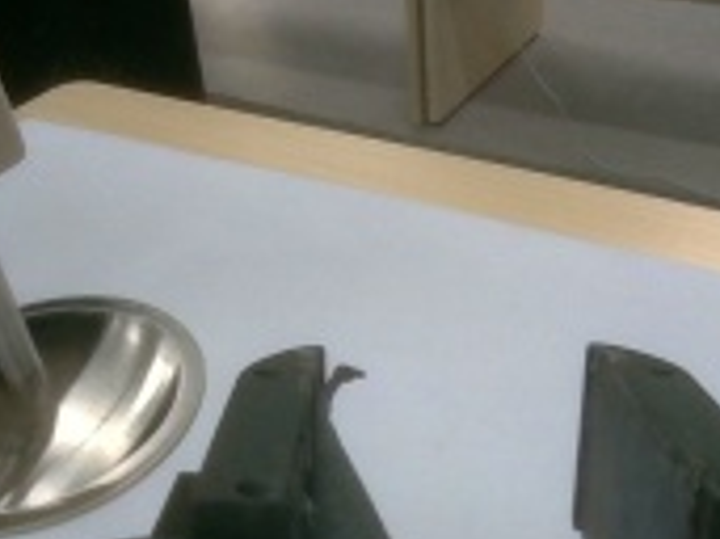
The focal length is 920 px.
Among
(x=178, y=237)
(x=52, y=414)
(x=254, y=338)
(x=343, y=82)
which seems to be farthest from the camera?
(x=343, y=82)

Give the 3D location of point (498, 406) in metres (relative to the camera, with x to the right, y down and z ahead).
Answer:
(0.057, 0.057, 0.374)

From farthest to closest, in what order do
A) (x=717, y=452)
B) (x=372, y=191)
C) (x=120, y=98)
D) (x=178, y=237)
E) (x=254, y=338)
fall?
(x=120, y=98) > (x=372, y=191) > (x=178, y=237) > (x=254, y=338) > (x=717, y=452)

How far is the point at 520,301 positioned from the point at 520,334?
2.4 cm

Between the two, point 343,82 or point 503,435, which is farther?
point 343,82

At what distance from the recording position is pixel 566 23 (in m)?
2.440

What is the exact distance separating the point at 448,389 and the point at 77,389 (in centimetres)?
16.0

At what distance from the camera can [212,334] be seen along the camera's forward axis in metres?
0.426

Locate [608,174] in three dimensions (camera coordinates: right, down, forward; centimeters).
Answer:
(49.2, -18.4, 183.4)

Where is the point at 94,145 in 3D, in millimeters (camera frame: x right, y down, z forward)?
(-168, -77, 591)

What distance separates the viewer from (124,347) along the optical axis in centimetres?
41.4

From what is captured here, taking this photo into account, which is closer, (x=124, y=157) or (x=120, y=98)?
(x=124, y=157)

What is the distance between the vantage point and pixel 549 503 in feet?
1.079

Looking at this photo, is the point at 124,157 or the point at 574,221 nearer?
the point at 574,221

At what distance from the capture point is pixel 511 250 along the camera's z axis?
0.464m

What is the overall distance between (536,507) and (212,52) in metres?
2.289

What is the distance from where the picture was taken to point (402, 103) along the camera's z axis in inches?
84.44

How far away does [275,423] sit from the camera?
0.086 meters

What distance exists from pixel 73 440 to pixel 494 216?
10.47 inches

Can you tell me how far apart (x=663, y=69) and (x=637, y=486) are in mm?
2275

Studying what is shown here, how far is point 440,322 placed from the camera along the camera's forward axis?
0.422 m

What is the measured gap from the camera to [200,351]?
16.34 inches

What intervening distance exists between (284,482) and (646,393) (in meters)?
0.037
